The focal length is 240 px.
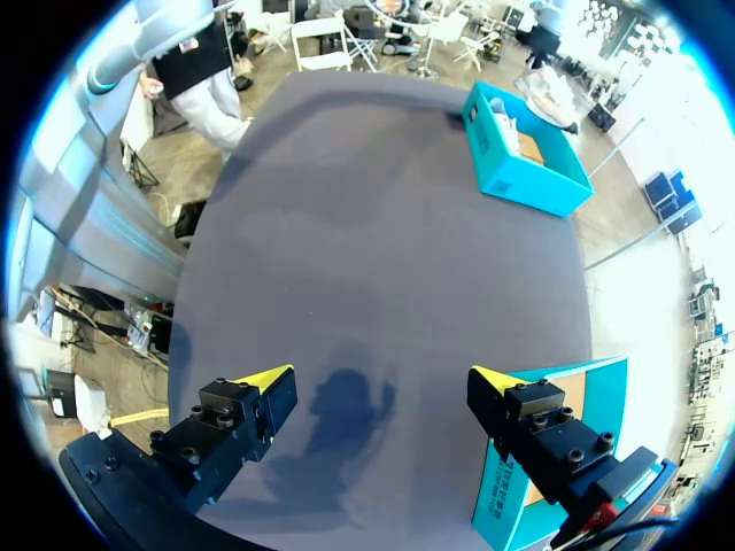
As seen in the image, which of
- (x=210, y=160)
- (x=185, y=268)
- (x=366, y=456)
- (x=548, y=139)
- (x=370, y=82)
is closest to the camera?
(x=366, y=456)

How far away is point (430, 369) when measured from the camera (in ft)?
1.28

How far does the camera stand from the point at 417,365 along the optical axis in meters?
0.39

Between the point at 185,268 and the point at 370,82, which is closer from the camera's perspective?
the point at 185,268

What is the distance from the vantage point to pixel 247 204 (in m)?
0.44

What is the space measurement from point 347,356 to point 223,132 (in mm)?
1340

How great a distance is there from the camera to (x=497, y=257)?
47.2cm

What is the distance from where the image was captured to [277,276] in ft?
1.34

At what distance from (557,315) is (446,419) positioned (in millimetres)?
347

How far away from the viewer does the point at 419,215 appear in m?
0.48

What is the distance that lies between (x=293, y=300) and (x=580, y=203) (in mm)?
732

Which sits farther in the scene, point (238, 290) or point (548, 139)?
point (548, 139)

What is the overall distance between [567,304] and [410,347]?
1.356ft

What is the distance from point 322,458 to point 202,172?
1960 mm

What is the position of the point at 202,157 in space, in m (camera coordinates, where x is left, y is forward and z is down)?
(1.461, 1.351, -1.006)

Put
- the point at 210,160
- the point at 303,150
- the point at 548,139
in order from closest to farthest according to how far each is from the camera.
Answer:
the point at 303,150 < the point at 548,139 < the point at 210,160

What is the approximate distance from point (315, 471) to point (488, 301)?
45.3 centimetres

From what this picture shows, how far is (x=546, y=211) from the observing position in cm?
54.0

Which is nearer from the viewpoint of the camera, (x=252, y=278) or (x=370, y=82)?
(x=252, y=278)

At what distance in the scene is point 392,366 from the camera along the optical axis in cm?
38.6

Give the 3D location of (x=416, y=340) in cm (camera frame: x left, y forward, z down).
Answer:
(-5.6, 40.4, 9.9)

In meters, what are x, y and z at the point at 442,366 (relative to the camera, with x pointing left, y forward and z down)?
(-0.103, 0.394, 0.147)

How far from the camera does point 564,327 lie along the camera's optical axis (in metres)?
0.45
